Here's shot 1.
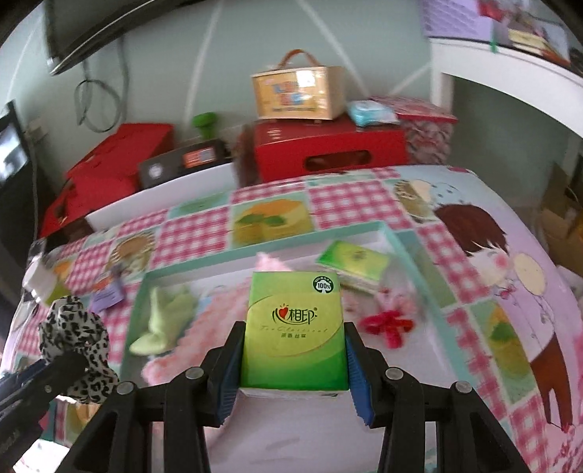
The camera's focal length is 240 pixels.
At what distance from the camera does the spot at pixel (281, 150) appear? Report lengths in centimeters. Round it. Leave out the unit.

47

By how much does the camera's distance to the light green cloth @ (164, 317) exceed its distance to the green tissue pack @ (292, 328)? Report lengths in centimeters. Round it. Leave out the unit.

9

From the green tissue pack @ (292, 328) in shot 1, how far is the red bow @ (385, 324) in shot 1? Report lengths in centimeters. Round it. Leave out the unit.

11

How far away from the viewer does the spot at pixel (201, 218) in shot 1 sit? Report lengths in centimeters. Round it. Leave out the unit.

37

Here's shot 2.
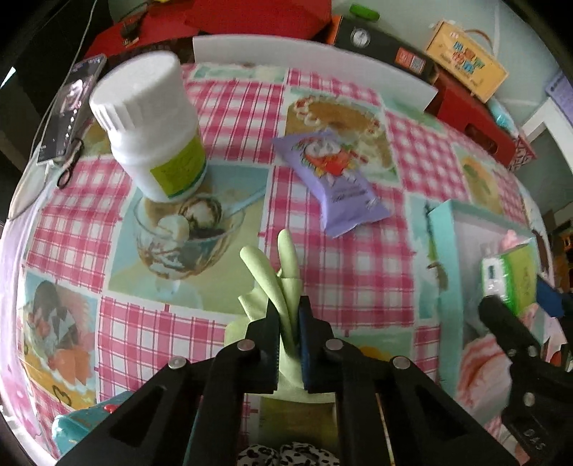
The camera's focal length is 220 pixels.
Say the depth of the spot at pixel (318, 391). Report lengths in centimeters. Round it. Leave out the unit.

6

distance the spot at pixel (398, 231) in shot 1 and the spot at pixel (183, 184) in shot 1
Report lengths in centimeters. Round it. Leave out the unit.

39

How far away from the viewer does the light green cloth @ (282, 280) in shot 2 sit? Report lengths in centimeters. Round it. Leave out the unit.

11

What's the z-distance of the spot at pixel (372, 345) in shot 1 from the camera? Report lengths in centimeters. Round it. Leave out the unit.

18

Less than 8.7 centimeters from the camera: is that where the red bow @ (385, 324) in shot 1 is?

no

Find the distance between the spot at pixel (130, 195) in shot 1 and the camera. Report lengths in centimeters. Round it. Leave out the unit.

44

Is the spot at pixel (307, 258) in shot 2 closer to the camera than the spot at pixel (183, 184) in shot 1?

yes

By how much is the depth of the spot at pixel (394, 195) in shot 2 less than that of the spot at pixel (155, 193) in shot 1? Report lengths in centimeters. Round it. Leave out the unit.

26

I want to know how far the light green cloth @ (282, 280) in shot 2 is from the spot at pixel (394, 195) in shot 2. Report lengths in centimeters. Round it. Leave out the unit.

14

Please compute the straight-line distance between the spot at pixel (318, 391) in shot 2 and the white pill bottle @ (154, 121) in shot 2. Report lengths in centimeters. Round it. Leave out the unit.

13

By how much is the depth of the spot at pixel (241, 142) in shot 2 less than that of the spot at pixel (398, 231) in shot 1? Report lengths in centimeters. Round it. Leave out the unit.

11

